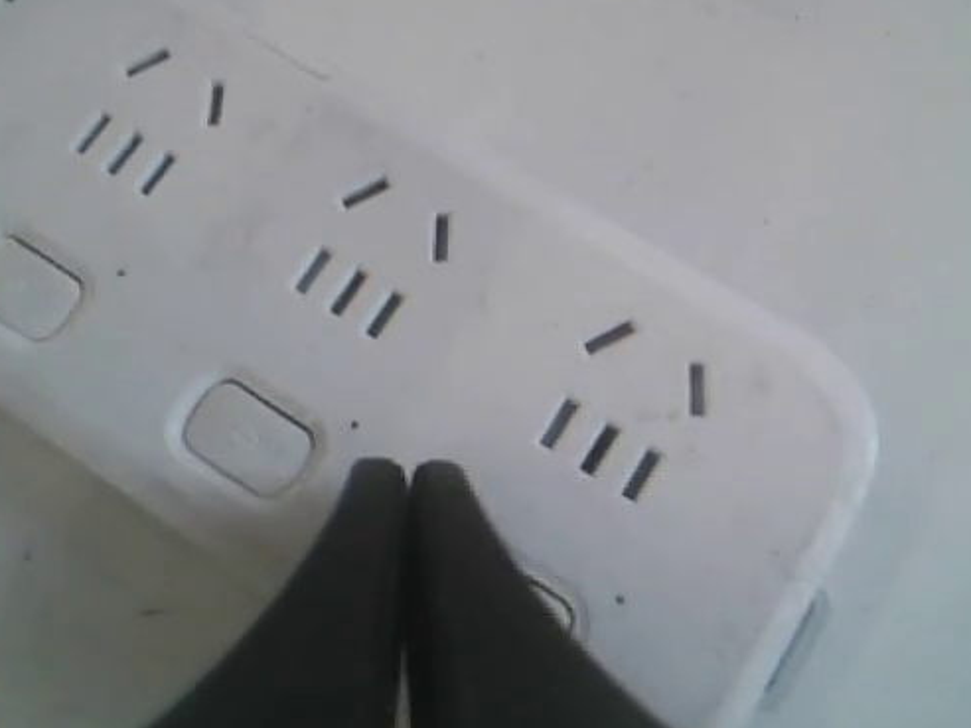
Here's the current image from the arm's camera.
what sideways move puts the gripper in line with the power strip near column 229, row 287? Use mm. Roughly is fine. left: 24
In this picture, how far from the camera is the power strip? Use mm. Roughly is fine. 130
From the end effector's own viewpoint, up or down to point at the power strip? up
